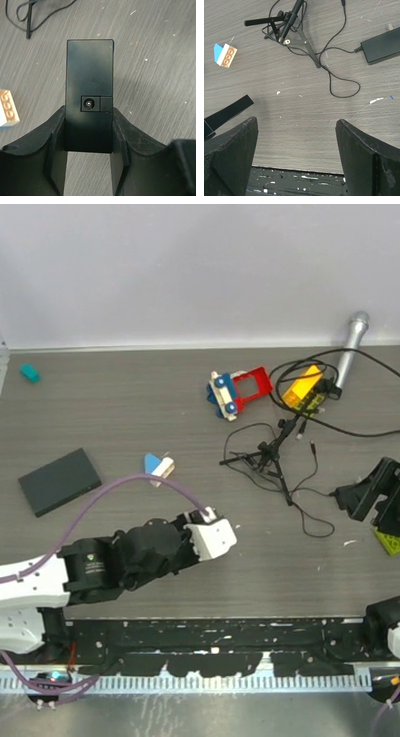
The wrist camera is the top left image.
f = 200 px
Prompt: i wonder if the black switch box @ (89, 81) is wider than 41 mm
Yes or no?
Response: no

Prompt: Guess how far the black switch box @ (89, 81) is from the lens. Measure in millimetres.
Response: approx. 114 mm

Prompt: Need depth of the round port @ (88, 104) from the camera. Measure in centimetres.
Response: approx. 11.4 cm

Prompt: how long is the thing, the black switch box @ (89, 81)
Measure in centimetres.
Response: approx. 6.4 cm

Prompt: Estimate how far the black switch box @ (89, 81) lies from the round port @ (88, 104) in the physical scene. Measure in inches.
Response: approx. 0.5 in

